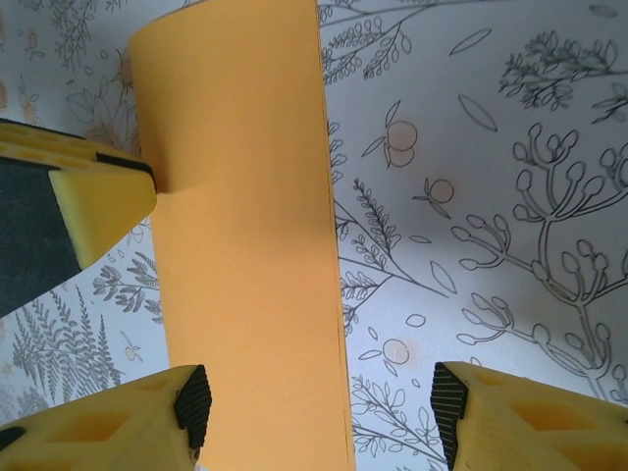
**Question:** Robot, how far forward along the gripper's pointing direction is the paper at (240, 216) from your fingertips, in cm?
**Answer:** Looks like 7 centimetres.

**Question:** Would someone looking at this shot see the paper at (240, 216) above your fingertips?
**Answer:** Yes.

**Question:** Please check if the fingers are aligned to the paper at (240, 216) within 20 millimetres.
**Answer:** no

